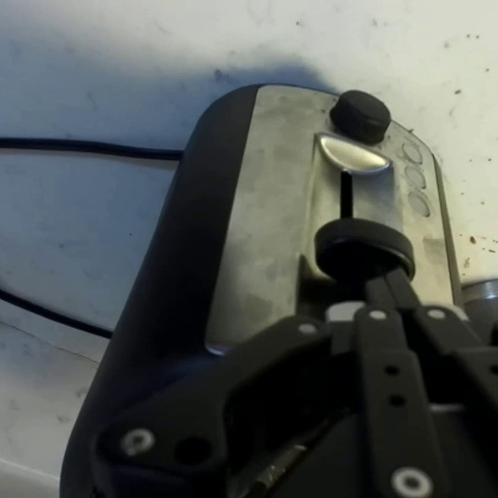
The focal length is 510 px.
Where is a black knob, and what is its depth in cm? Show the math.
Position in the image: (361, 116)
Edges: (335, 105), (387, 127)
Span in the image = sqrt((387 - 335)^2 + (127 - 105)^2) = 56 px
Real span: about 2.7 cm
Depth = focal length * real span / span in the image = 510 * 2.7 / 56 = 24.6 cm
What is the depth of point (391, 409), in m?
0.087
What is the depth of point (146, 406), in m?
0.094
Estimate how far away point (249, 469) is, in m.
0.105
